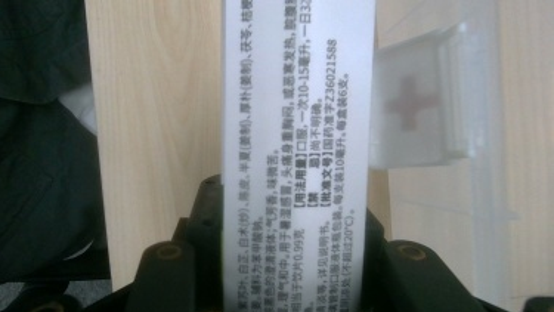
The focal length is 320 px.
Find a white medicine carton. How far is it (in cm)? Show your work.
Location: (297, 148)
Edge pixels: (222, 176), (367, 178)
Span in pixels = sqrt((367 - 222)^2 + (178 - 176)^2) = 145 px
Actual span: about 3.1 cm
Distance from the camera = focal length * actual span / span in pixels = 320 * 3.1 / 145 = 6.8 cm
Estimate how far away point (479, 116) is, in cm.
25.1
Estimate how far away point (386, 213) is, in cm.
25.2
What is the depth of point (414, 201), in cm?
25.3
